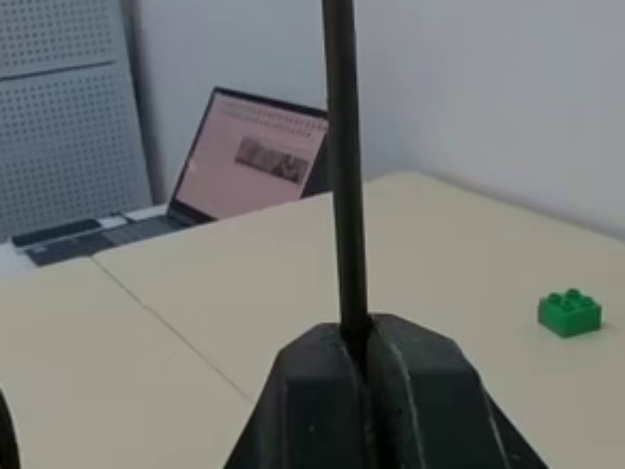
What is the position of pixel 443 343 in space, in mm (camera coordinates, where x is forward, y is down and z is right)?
(85, 11, 13)

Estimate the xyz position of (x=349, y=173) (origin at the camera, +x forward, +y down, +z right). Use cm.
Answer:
(9.3, -0.7, 0.4)

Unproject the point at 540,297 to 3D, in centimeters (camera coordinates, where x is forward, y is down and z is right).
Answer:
(65.7, 4.9, 17.5)

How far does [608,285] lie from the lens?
0.67 meters

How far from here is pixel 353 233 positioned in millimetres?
94

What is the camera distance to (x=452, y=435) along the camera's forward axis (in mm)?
70

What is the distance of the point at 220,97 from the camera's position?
1.35 meters

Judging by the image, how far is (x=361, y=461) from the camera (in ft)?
0.22

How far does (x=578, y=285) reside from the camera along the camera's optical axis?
677mm

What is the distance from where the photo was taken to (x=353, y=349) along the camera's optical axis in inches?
3.52

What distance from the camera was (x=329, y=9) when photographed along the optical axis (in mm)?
86

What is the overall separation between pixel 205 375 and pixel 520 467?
0.53 metres

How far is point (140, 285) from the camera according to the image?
75.3 cm

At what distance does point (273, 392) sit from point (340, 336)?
0.01m
